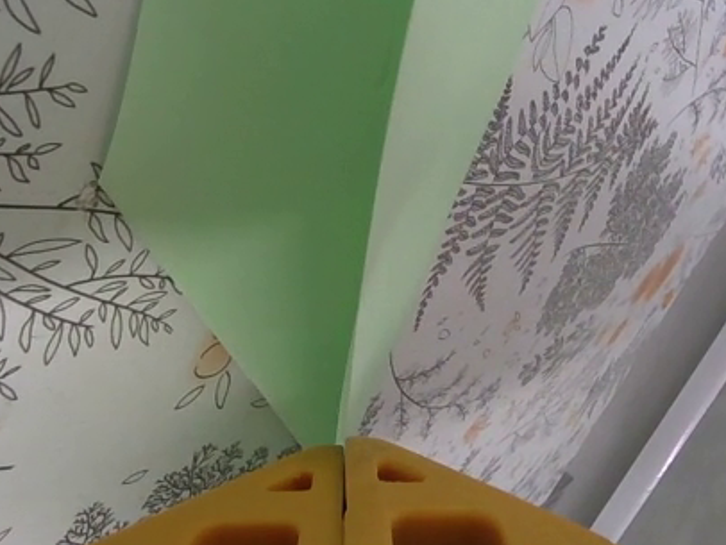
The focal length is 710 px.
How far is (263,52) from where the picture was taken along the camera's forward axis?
0.08m

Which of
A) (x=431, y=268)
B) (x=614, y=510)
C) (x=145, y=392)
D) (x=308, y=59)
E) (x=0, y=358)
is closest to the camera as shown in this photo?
(x=308, y=59)

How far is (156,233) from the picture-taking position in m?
0.10

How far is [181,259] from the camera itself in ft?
0.31

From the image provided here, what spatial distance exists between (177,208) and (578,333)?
32.2cm

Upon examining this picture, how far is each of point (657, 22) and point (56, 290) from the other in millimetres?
201

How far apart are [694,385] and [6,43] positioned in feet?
2.29

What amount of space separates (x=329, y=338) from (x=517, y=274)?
172 mm

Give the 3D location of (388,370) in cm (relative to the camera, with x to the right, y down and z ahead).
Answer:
(0.7, 2.9, 21.0)

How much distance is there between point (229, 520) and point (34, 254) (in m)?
0.05

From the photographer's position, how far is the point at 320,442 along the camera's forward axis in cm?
9.8

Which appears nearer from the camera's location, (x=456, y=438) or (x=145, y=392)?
(x=145, y=392)

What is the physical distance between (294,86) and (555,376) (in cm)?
34.5

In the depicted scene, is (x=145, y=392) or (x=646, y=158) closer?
(x=145, y=392)

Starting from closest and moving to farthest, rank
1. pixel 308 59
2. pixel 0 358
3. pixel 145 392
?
pixel 308 59 → pixel 0 358 → pixel 145 392

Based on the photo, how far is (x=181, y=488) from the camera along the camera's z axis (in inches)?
6.22

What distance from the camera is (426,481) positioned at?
8.1 cm

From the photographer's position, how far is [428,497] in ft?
0.25

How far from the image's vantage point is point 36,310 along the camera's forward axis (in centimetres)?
9.9

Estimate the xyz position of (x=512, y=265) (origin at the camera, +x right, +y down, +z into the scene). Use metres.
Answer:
(0.050, -0.003, 0.241)

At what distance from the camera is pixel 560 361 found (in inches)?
15.23

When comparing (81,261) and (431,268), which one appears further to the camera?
(431,268)

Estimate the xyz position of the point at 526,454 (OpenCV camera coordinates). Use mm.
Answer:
(104, 116, 466)
